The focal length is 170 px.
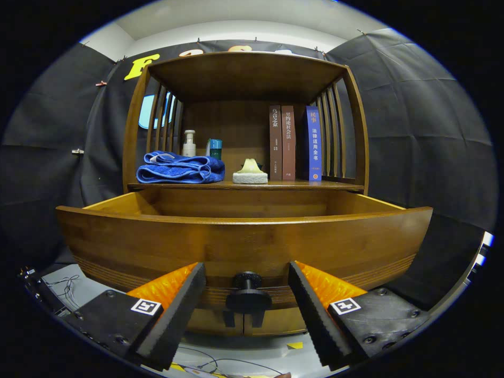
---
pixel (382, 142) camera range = 72.9 cm
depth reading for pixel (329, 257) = 14.8 cm
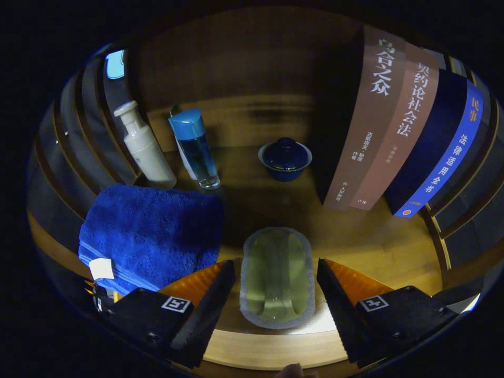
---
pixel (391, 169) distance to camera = 14.4 cm
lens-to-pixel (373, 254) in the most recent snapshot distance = 16.5 cm
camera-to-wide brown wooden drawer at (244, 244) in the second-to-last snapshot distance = 14.1 cm
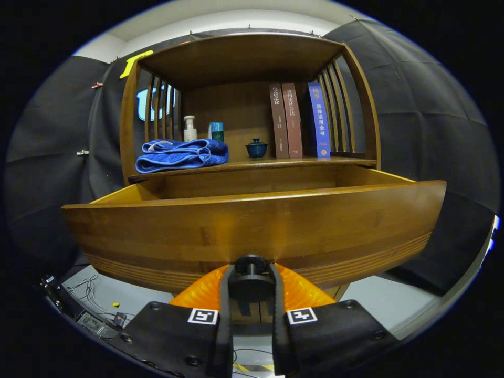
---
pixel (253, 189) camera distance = 40.4 cm
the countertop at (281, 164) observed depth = 30.8 cm
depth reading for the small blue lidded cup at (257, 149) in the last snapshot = 52.7 cm
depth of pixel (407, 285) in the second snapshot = 11.7 cm
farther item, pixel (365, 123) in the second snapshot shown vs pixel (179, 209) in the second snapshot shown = pixel (179, 209) in the second snapshot shown
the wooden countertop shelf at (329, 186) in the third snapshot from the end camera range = 33.9 cm
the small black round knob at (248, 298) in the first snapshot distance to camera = 10.6 cm
